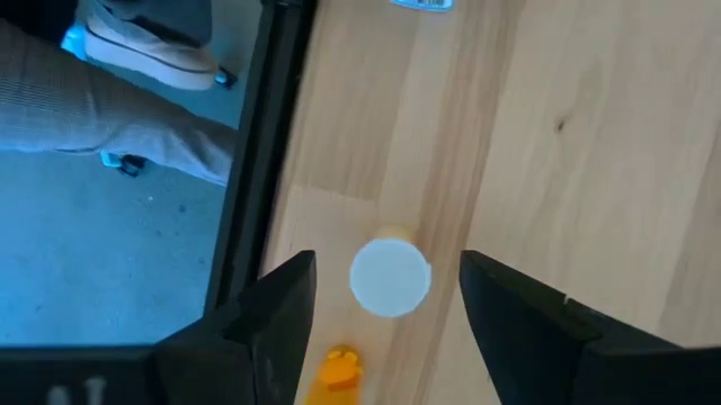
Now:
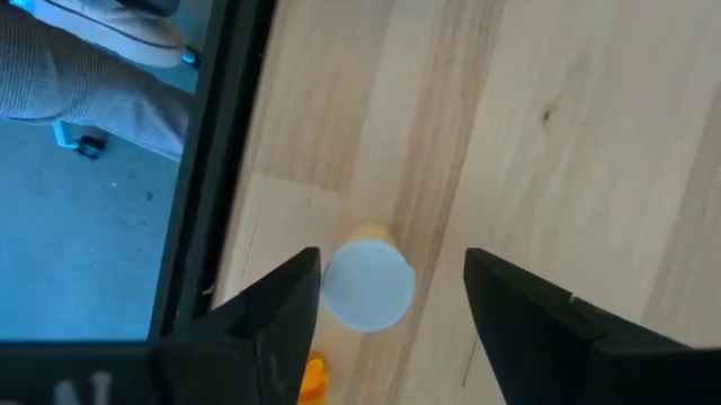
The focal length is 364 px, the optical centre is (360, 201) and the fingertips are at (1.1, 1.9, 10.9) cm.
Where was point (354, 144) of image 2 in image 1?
[383, 156]
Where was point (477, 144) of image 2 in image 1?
[496, 153]
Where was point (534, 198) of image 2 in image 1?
[551, 201]
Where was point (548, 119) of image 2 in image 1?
[562, 129]
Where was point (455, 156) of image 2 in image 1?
[476, 164]
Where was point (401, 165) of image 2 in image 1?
[426, 174]
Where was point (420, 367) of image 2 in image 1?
[448, 360]
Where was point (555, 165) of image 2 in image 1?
[571, 171]
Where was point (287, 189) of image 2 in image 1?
[323, 198]
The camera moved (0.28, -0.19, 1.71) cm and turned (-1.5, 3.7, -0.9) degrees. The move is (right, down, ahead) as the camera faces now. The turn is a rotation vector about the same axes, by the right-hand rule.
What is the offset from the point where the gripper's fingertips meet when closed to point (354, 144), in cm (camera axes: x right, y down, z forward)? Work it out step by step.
In image 1: (383, 156)
Lens distortion: small
Without the rotation = (383, 156) rotated by (1.5, -3.7, 0.9) degrees = (360, 147)
Parallax in x = 360 - 354 = 6 px, too small to triangulate
Depth ~ 16.5 cm
Right of the camera = (x - centre x) * depth / focal length = (354 - 360) * 16.5 / 364 = -0.3 cm
Down from the camera = (y - centre y) * depth / focal length = (144 - 201) * 16.5 / 364 = -2.6 cm
From the fingertips = (right, down, depth) - fingertips = (-0.3, -2.6, 16.5) - (1.1, 1.9, 10.9) = (-1.4, -4.5, 5.6) cm
Between the fingers? no
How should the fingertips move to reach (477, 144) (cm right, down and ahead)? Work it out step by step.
In image 1: (496, 153)
Lens distortion: small
Without the rotation = (496, 153) rotated by (1.5, -3.7, 0.9) degrees = (471, 146)
Parallax in x = 471 - 477 = -6 px, too small to triangulate
Depth ~ 16.1 cm
Right of the camera = (x - centre x) * depth / focal length = (477 - 360) * 16.1 / 364 = 5.2 cm
Down from the camera = (y - centre y) * depth / focal length = (144 - 201) * 16.1 / 364 = -2.5 cm
From the fingertips = (right, down, depth) - fingertips = (5.2, -2.5, 16.1) - (1.1, 1.9, 10.9) = (4.1, -4.4, 5.2) cm
Between the fingers? no
